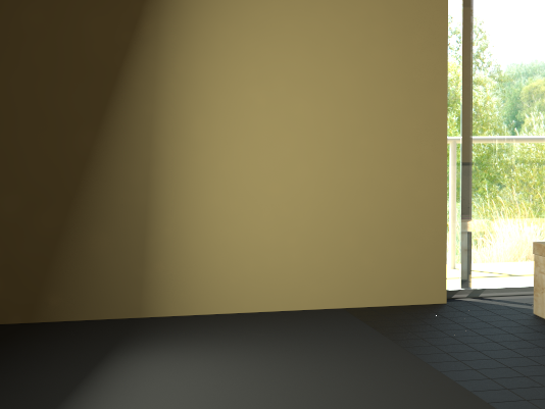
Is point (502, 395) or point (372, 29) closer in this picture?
point (502, 395)

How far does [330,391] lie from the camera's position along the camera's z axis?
3.45m

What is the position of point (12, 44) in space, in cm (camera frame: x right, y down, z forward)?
(-135, -83, 475)

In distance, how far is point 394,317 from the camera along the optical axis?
489 cm

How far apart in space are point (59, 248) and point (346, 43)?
6.37 feet

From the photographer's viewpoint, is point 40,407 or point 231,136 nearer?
point 40,407

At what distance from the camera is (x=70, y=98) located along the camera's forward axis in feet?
15.8

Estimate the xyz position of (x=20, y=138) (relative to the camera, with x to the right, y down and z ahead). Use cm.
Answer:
(-132, -35, 479)

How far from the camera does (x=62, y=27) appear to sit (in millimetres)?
4791

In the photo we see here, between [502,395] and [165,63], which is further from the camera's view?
[165,63]

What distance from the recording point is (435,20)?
5182 millimetres

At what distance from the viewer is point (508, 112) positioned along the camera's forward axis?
18.0 feet

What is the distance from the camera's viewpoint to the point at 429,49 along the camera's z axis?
519 centimetres

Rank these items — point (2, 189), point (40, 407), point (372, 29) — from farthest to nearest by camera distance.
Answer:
point (372, 29) → point (2, 189) → point (40, 407)

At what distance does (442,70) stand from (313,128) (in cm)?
83

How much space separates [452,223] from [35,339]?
2.53 m

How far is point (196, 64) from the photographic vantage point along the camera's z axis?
16.2 ft

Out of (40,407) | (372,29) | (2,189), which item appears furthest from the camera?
(372,29)

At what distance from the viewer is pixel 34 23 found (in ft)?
15.6

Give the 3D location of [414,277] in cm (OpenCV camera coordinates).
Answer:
(83, 43, 526)

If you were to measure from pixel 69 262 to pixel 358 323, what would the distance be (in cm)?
157

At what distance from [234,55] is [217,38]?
128mm

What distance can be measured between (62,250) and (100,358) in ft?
3.31
